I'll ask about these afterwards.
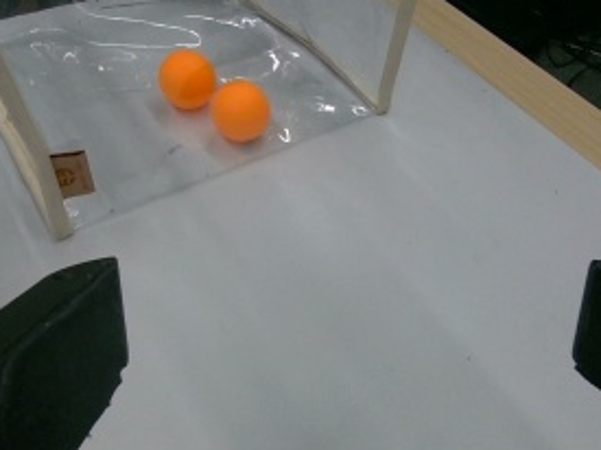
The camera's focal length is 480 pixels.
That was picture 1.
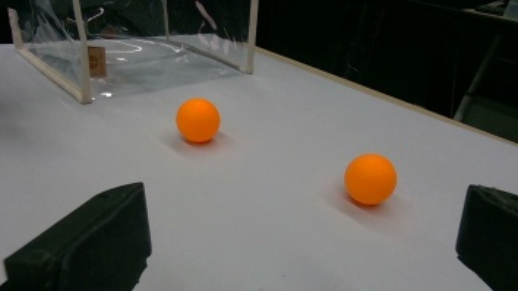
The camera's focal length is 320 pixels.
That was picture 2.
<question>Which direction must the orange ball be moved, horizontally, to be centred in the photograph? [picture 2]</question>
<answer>left</answer>
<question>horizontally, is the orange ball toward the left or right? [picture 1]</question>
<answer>left</answer>
